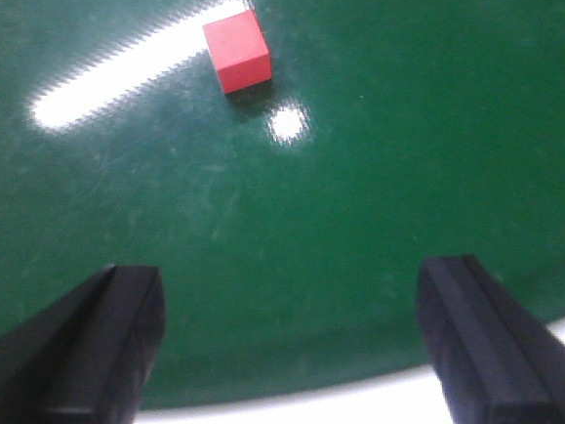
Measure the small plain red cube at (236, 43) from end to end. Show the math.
Real span ≈ 4.7 cm
Edges: (227, 17), (251, 87)
Apparent span = √((251 - 227)² + (87 - 17)²) = 74 px
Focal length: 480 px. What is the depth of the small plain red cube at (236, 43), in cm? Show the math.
Distance = focal length × real span / apparent span = 480 × 4.7 / 74 = 30.5 cm
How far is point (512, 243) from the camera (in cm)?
29.6
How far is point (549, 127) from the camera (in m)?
0.318
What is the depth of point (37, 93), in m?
0.326
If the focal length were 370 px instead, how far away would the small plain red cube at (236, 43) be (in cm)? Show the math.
Distance = focal length × real span / apparent span = 370 × 4.7 / 74 = 23.5 cm
